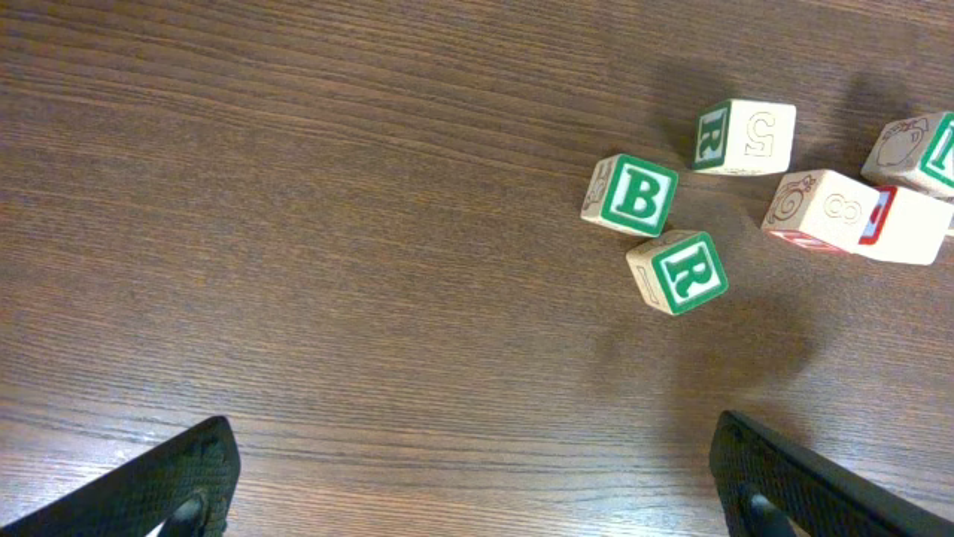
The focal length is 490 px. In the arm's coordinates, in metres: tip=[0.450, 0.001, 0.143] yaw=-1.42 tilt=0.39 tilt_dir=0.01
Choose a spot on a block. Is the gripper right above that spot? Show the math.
Block: pixel (743, 127)
Where the gripper would land: (461, 314)
Offset right in the picture ≈ 0.125 m
Offset up in the picture ≈ 0.089 m
Picture right, in the arm's axes = (cos(yaw), sin(yaw)) = (cos(-1.42), sin(-1.42)) = (0.150, -0.989)
Picture up, in the arm's axes = (-sin(yaw), cos(yaw)) = (0.989, 0.150)
Move = offset right · picture right + offset up · picture up = 0.125 · (0.150, -0.989) + 0.089 · (0.989, 0.150) = (0.107, -0.110) m
Target = tip + move = (0.450, 0.001) + (0.107, -0.110) = (0.557, -0.109) m
Length of the move = √(0.107² + (-0.110)²) = 0.153 m
Lined up (within 0.02 m)? 0.153 ≥ 0.02, so no
